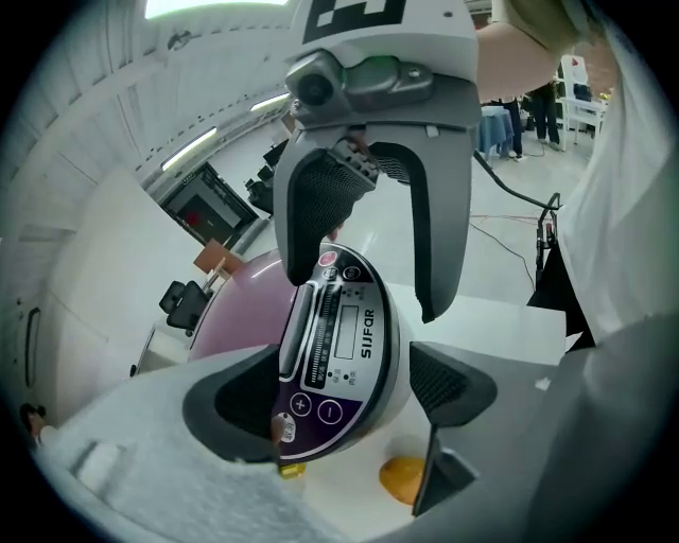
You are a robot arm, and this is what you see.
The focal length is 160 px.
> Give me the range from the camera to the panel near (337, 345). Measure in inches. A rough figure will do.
4 in
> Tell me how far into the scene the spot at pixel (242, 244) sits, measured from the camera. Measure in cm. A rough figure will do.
416 cm
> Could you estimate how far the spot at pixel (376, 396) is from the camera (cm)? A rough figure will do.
8 cm
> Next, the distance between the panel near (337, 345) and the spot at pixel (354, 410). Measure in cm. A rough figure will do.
4 cm
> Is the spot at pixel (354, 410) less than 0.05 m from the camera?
No
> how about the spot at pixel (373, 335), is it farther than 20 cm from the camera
No
